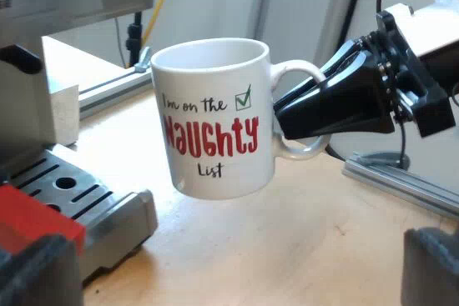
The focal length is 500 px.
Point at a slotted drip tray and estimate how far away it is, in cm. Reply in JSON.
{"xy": [84, 193], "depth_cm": 45.5}
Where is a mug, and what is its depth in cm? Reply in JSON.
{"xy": [214, 122], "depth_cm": 32.3}
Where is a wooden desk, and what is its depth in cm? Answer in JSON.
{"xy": [293, 276], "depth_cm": 49.1}
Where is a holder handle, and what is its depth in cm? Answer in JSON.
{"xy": [27, 222], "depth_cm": 21.2}
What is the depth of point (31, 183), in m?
0.454
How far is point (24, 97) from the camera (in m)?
0.458
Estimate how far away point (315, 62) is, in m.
1.442
